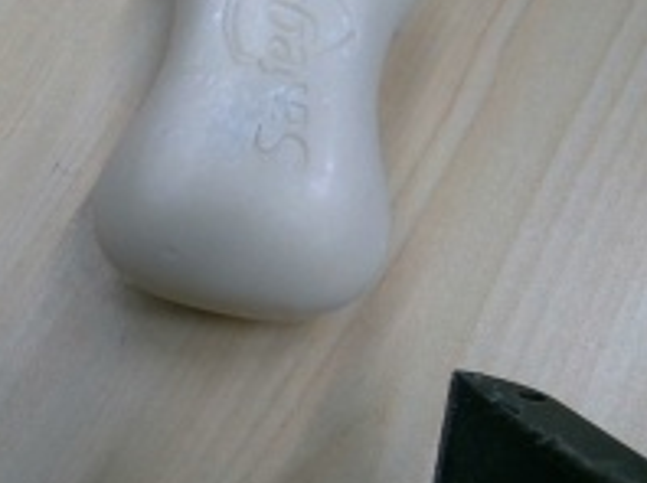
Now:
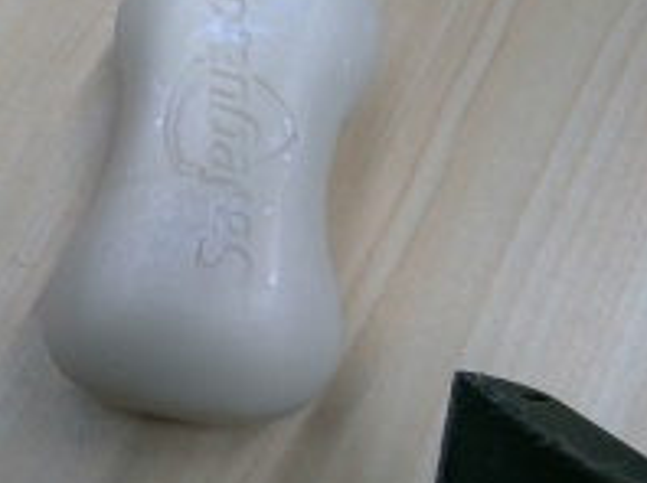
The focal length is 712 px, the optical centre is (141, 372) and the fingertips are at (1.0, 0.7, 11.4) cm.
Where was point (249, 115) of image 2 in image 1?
[308, 12]
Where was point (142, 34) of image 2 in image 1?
out of view
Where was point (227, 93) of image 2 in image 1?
out of view
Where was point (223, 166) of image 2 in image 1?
[281, 58]
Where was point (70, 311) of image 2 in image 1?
[124, 194]
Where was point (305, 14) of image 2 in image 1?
out of view
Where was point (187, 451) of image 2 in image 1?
[229, 353]
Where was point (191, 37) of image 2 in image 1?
out of view
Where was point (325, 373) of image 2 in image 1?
[375, 267]
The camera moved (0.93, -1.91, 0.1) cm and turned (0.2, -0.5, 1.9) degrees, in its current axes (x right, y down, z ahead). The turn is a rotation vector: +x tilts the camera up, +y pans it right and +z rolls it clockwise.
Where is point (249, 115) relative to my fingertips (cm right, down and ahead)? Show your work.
Same point in image 1: (308, 12)
Lens distortion: small
With the camera's turn undone = (308, 12) rotated by (-0.2, 0.5, -1.9) degrees = (302, 9)
Disparity in y = 9 - 115 = -106 px
Pixels from centre = 9 - 372 = -363 px
Depth = (focal length * move down - pixels from centre * move ahead) / disparity = (712 * (-1.91) - (-363) * 0.1) / (-106) = (-1359.92 - (-36.3)) / (-106) = -1323.62 / (-106) = 12.5 cm
Right of the camera = (x - centre x) * depth / focal length = (249 - 141) * 12.5 / 712 = 1.9 cm
Down from the camera = (y - centre y) * depth / focal length = (115 - 372) * 12.5 / 712 = -4.5 cm
Offset = (right, down, depth) - fingertips = (1.9, -4.5, 12.5) - (1.0, 0.7, 11.4) = (0.9, -5.2, 1.1) cm
Between the fingers? no
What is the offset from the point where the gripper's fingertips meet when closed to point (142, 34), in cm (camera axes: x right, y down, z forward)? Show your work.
Same point in image 1: out of view, so can't triangulate
Depth ≈ 12.9 cm
Right of the camera = (x - centre x) * depth / focal length = (142 - 141) * 12.9 / 712 = 0.0 cm
Down from the camera = (y - centre y) * depth / focal length = (34 - 372) * 12.9 / 712 = -6.1 cm
Offset = (right, down, depth) - fingertips = (0.0, -6.1, 12.9) - (1.0, 0.7, 11.4) = (-1.0, -6.8, 1.5) cm
Between the fingers? no
